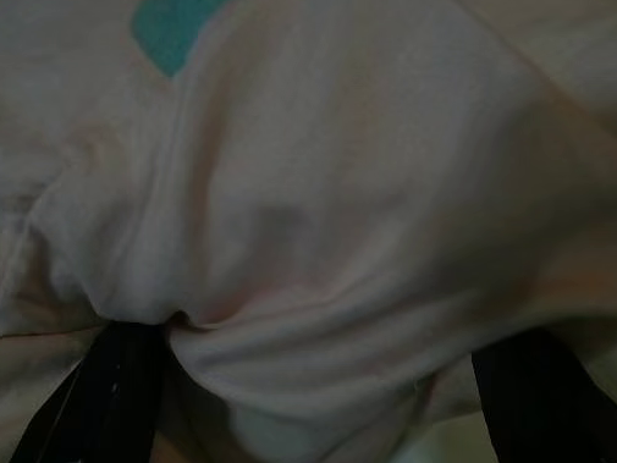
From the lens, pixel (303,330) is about 0.07 m away.
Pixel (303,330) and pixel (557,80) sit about 0.05 m from each other.
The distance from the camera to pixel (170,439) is 0.10 m.
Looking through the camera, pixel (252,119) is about 0.07 m away.
